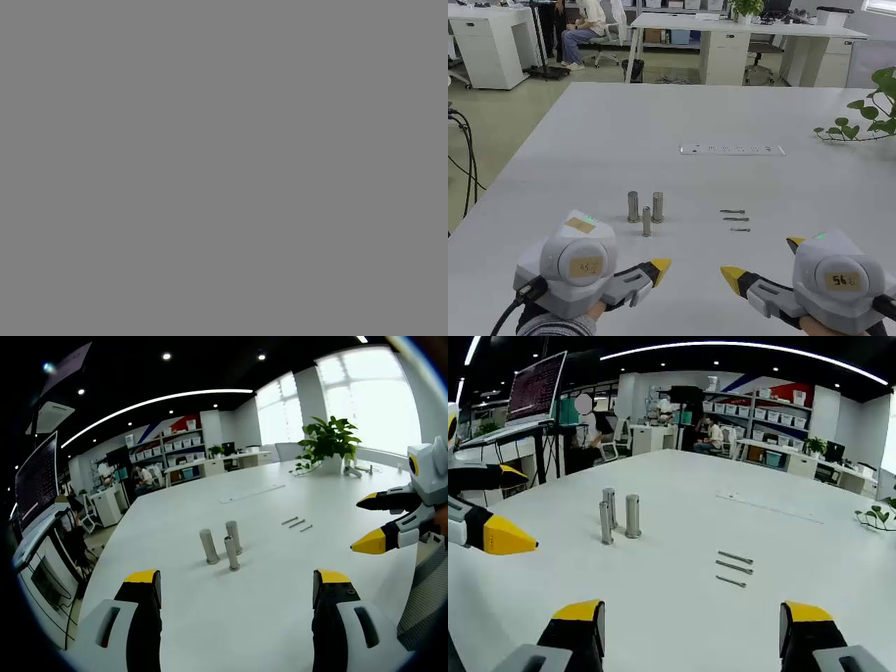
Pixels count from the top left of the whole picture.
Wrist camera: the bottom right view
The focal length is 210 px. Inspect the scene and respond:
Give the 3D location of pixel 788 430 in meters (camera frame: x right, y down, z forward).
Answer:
(2.722, -1.771, 4.121)

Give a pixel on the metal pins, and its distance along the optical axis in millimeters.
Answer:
[632, 517], 305 millimeters

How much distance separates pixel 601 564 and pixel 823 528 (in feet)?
1.48

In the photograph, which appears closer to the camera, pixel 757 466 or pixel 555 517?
pixel 555 517

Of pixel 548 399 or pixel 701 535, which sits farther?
pixel 548 399

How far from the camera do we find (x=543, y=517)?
0.34 m

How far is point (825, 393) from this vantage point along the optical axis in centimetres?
351.1

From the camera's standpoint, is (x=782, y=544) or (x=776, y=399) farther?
(x=776, y=399)

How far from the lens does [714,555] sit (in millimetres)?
278

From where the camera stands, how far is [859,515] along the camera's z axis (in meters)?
0.47

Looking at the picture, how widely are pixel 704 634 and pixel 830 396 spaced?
5.82 metres

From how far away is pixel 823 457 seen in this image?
2.55m

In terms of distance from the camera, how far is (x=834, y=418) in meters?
3.58

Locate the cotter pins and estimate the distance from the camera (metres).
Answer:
(738, 568), 0.253 metres

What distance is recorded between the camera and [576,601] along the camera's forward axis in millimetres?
184

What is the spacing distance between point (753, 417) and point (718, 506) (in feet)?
15.58

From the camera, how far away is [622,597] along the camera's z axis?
19.8cm

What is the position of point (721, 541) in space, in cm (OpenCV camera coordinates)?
(7.6, 5.8, 31.4)

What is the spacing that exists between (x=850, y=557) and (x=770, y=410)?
198.33 inches
